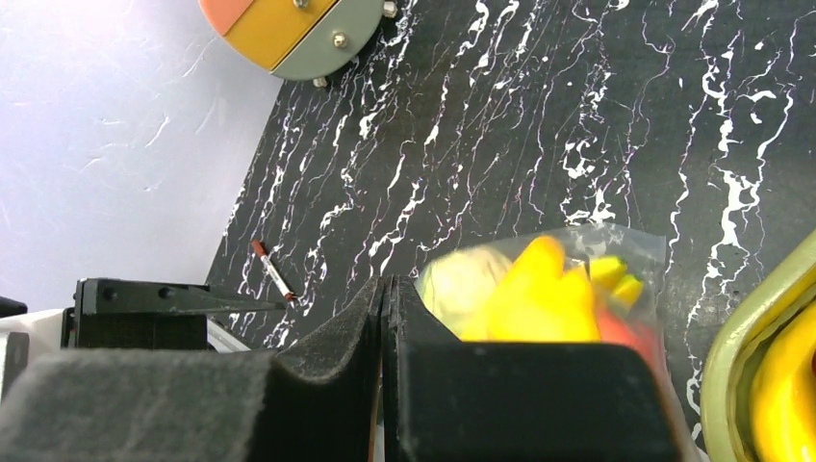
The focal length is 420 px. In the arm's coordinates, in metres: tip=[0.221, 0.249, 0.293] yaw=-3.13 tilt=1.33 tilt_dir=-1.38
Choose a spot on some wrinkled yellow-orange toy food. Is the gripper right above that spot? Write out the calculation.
Wrinkled yellow-orange toy food: pixel (536, 310)
Going straight down, the gripper lands at: (533, 335)
Error right in the picture ≈ 0.002 m
Error up in the picture ≈ 0.016 m
Picture right, in the arm's axes = (cos(yaw), sin(yaw)) = (cos(-3.13), sin(-3.13)) = (-1.000, -0.012)
Picture up, in the arm's axes = (-sin(yaw), cos(yaw)) = (0.012, -1.000)
Move = error right × picture right + error up × picture up = 0.002 × (-1.000, -0.012) + 0.016 × (0.012, -1.000) = (-0.002, -0.016) m
Target = tip + move = (0.221, 0.249) + (-0.002, -0.016) = (0.219, 0.233) m
Distance to move = √((-0.002)² + (-0.016)²) = 0.016 m
Lined up (within 0.02 m)? 0.016 < 0.02, so yes
